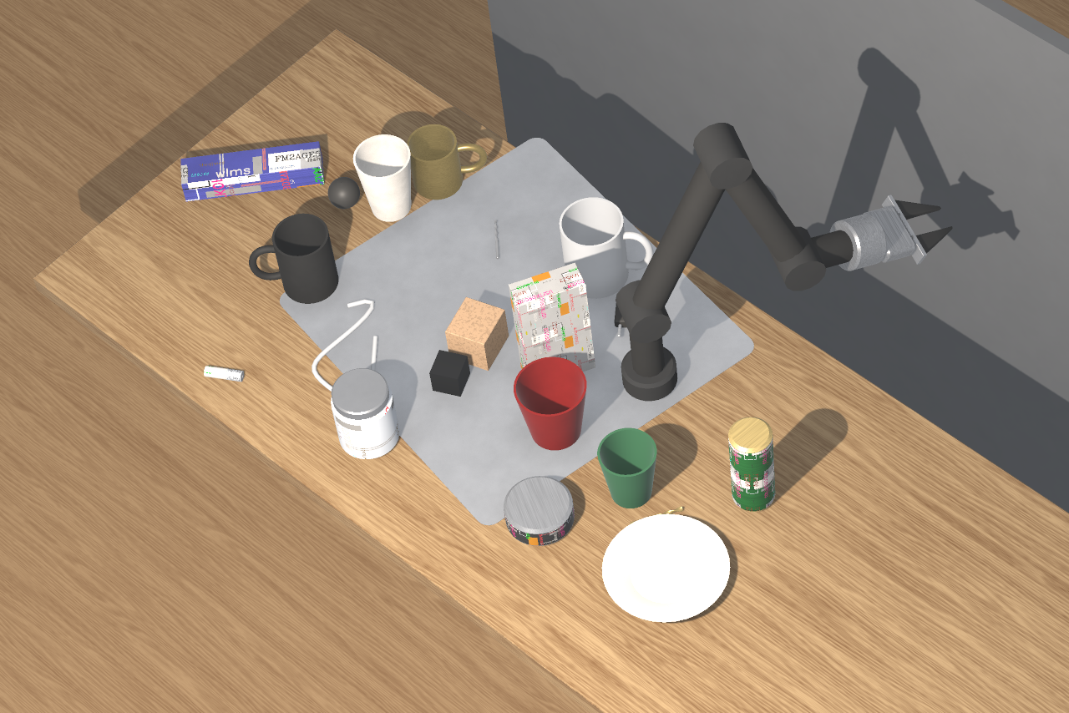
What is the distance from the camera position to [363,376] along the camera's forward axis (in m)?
3.895

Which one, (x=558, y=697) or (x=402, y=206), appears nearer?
(x=402, y=206)

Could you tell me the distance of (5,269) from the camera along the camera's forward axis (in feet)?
17.423

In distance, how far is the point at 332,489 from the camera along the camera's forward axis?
392.0cm

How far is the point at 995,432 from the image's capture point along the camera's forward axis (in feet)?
14.501

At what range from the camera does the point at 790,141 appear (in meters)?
4.300

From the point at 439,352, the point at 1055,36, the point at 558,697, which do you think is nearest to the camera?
the point at 1055,36

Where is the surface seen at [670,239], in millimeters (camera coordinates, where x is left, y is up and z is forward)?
(-162, 140, 3757)

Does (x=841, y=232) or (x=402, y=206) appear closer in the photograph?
(x=841, y=232)

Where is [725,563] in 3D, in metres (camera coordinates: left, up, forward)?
(-0.230, -0.250, 3.786)

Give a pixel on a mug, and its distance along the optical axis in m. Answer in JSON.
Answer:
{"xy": [599, 245], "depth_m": 3.977}

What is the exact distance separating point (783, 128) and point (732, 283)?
452 millimetres

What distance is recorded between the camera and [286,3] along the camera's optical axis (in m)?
5.621

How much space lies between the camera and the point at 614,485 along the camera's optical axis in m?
3.821

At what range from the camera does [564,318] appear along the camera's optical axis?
3.896m

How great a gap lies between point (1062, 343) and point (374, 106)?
982 mm

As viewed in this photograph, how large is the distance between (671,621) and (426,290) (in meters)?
0.614

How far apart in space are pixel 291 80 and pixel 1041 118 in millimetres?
1079
